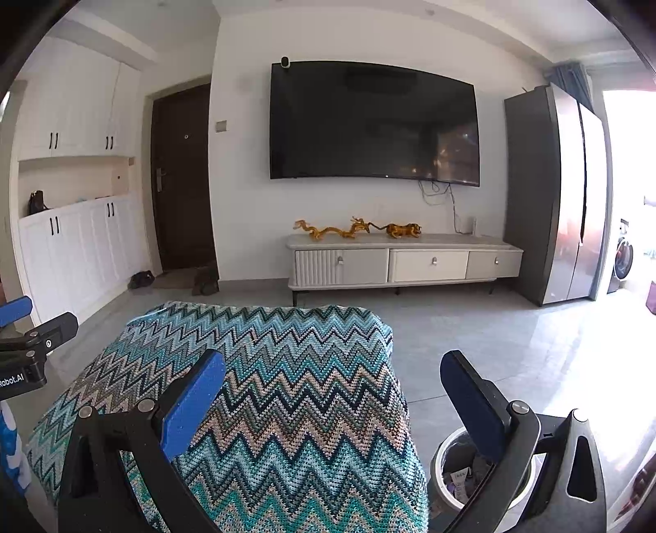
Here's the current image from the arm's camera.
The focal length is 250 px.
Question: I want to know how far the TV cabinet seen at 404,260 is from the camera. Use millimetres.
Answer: 1581 mm

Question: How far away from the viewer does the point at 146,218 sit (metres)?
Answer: 2.090 m

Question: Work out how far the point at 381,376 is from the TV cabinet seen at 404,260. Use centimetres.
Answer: 129.5 cm

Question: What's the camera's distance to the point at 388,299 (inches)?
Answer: 66.3 in

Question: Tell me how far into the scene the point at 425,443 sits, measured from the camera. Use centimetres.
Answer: 66.4 cm

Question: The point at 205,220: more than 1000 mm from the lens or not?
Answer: yes

